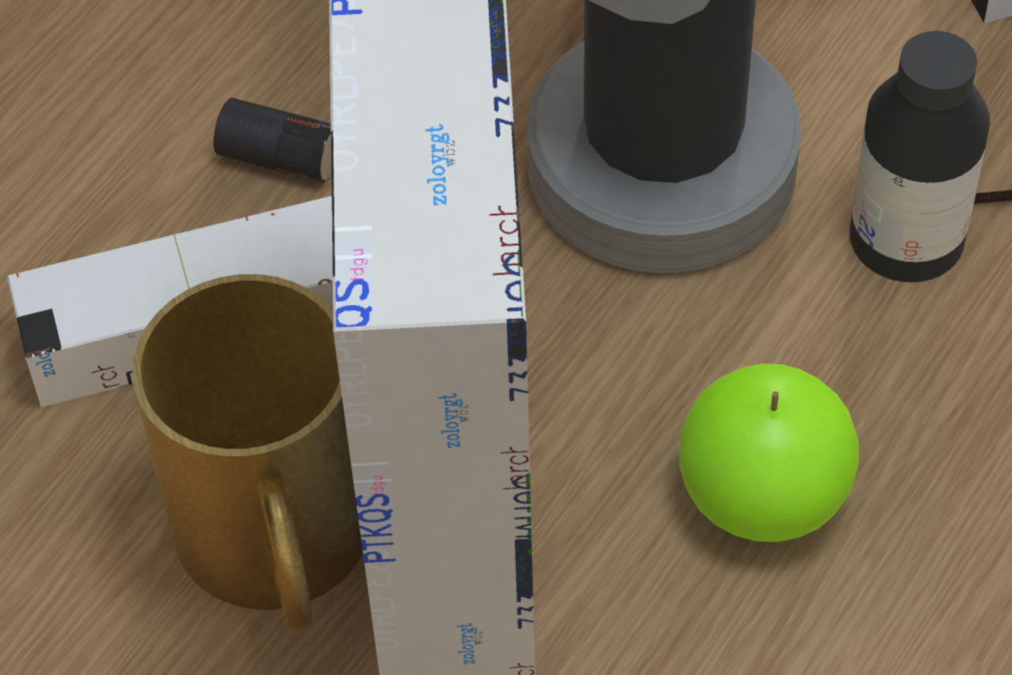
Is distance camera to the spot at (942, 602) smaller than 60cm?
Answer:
No
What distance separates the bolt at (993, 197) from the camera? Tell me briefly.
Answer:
Close to 112.0cm.
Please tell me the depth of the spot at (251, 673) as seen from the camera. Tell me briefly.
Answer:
About 100.5cm from the camera.
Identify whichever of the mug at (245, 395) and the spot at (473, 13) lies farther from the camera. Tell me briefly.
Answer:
The mug at (245, 395), I'd say.
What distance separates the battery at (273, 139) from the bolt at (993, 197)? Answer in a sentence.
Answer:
It comes to 31.1cm.
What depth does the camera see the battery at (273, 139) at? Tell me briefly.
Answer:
Estimated at 112.2cm.
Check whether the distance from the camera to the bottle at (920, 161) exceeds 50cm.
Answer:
Yes
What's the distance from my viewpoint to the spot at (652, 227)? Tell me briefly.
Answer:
Somewhere near 108.0cm.
